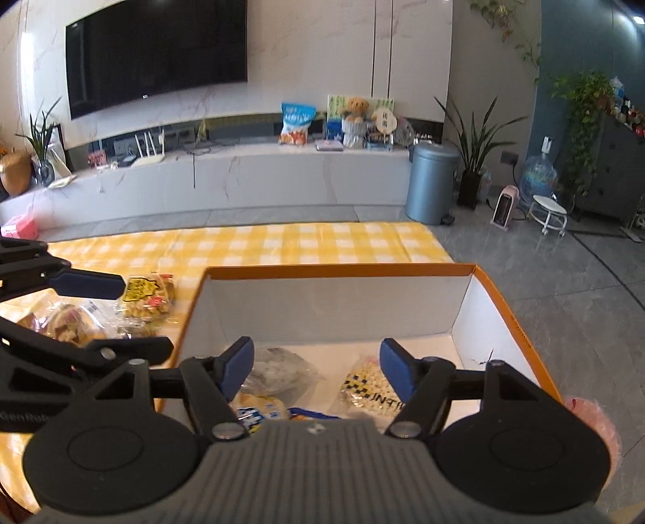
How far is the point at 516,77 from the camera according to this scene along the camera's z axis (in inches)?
53.68

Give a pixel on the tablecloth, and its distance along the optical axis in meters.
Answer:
(282, 242), 0.540 meters

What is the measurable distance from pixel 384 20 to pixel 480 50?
641mm

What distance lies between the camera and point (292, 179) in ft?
4.947

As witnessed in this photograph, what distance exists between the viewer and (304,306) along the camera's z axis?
12.47 inches

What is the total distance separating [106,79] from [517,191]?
2437mm

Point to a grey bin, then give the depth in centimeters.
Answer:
(431, 181), 136.4 centimeters

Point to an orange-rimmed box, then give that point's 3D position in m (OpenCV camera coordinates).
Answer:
[339, 272], at (0.021, 0.001, 0.295)

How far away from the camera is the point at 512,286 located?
3.581 feet

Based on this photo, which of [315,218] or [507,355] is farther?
[315,218]

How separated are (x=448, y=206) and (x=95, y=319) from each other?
5.080ft

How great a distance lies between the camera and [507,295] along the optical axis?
104.5 centimetres

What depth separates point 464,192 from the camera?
5.363ft

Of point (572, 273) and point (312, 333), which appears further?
point (572, 273)

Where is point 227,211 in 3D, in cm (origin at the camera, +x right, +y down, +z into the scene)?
(-47.9, -32.5, 154.8)

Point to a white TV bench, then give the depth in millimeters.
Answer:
(242,181), 1485 millimeters

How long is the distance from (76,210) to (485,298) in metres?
2.062

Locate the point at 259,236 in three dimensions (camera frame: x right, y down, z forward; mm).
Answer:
(-107, -65, 553)

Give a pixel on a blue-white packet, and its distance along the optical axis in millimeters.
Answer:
(258, 411), 217 millimeters

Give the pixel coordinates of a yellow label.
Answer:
(139, 290)

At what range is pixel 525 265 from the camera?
1.226 m

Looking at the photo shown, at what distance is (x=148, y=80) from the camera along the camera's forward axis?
3.972 ft

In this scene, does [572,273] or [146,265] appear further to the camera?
[572,273]
